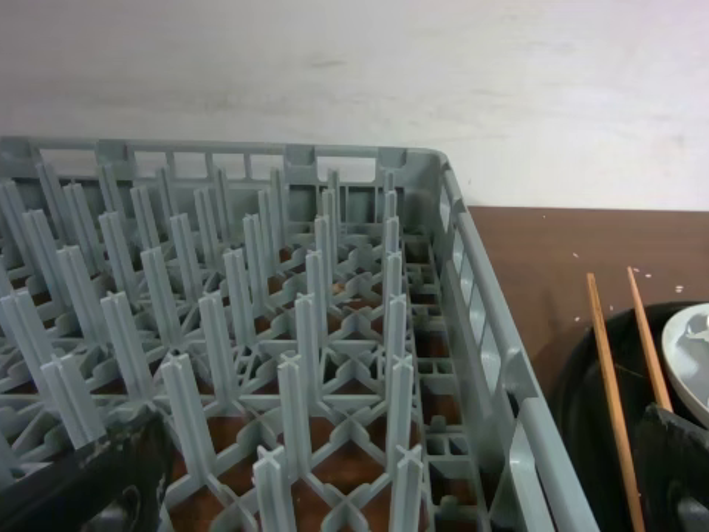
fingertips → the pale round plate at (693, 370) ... 35.0 centimetres
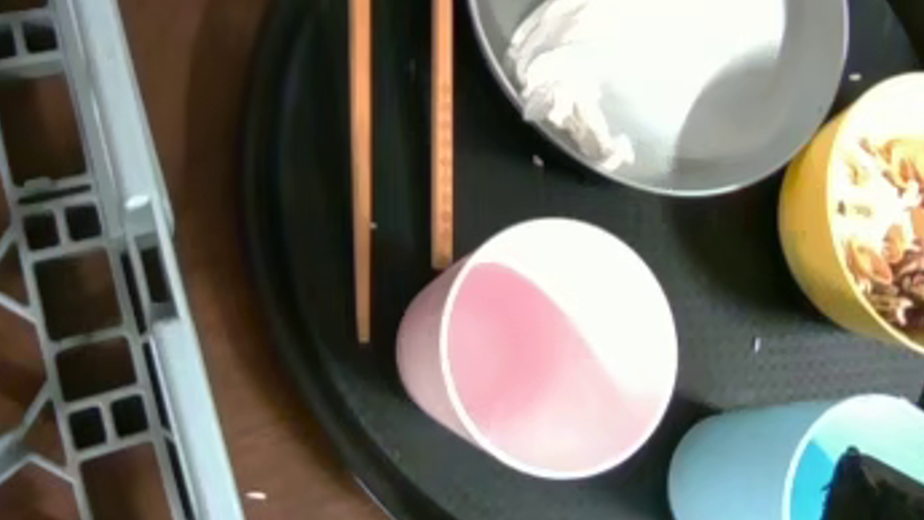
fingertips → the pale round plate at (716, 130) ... 32.8 centimetres
